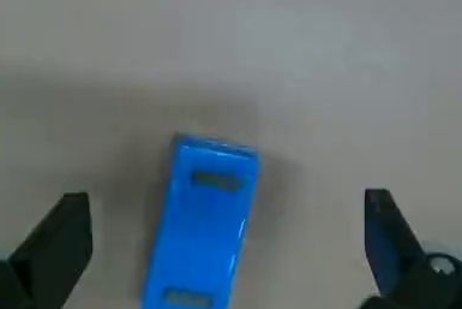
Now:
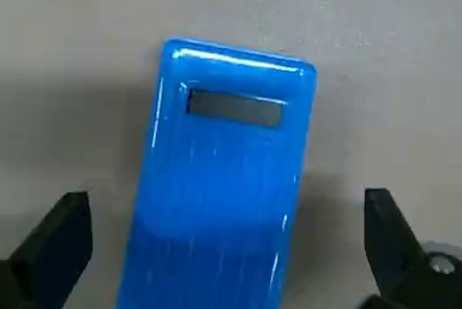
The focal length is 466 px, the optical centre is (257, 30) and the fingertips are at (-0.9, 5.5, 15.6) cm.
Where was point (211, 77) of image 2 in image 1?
[204, 162]
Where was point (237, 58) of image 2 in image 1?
[219, 151]
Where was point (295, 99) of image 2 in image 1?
[249, 176]
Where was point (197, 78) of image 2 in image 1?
[196, 163]
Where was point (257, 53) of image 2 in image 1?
[230, 149]
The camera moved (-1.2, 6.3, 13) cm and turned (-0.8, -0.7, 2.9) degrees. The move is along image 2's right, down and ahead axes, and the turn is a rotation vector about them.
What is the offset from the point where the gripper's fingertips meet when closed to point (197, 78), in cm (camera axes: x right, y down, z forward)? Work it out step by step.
Same point in image 1: (196, 163)
Lens distortion: small
Corrected for the turn = (196, 163) rotated by (0.8, 0.7, -2.9) degrees = (209, 159)
Parallax in y = 159 - 78 = 81 px
Pixels from centre = 159 - 30 = 129 px
Depth = (focal length * move down - pixels from centre * move ahead) / parallax = (466 * 6.3 - 129 * 13) / 81 = (2935.8 - 1677) / 81 = 1258.8 / 81 = 15.5 cm
Right of the camera = (x - centre x) * depth / focal length = (197 - 257) * 15.5 / 466 = -2.0 cm
Down from the camera = (y - centre y) * depth / focal length = (78 - 30) * 15.5 / 466 = 1.6 cm
From the fingertips = (right, down, depth) - fingertips = (-2.0, 1.6, 15.5) - (-0.9, 5.5, 15.6) = (-1.1, -3.9, -0.1) cm
Is that point where the fingertips would close? no
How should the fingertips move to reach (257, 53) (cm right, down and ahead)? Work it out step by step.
Same point in image 1: (230, 149)
Lens distortion: small
Corrected for the turn = (230, 149) rotated by (0.8, 0.7, -2.9) degrees = (242, 143)
Parallax in y = 143 - 53 = 90 px
Pixels from centre = 143 - 30 = 113 px
Depth = (focal length * move down - pixels from centre * move ahead) / parallax = (466 * 6.3 - 113 * 13) / 90 = (2935.8 - 1469) / 90 = 1466.8 / 90 = 16.3 cm
Right of the camera = (x - centre x) * depth / focal length = (257 - 257) * 16.3 / 466 = 0.0 cm
Down from the camera = (y - centre y) * depth / focal length = (53 - 30) * 16.3 / 466 = 0.8 cm
From the fingertips = (right, down, depth) - fingertips = (0.0, 0.8, 16.3) - (-0.9, 5.5, 15.6) = (0.9, -4.7, 0.7) cm
Is that point where the fingertips would close? no
